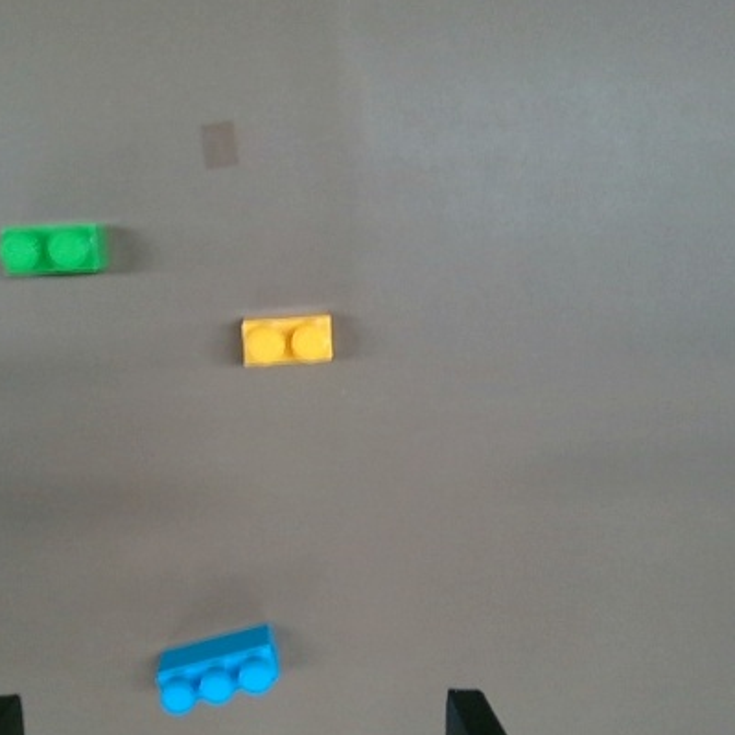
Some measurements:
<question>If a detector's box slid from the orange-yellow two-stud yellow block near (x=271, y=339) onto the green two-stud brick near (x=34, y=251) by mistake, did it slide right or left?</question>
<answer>left</answer>
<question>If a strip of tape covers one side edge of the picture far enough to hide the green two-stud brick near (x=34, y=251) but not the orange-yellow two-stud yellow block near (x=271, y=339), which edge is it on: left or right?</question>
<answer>left</answer>
